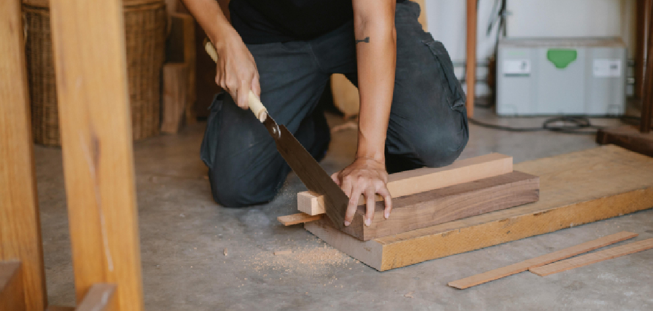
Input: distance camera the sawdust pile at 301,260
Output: Its depth is about 5 ft.
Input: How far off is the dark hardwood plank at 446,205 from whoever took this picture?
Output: Roughly 5 ft from the viewpoint.
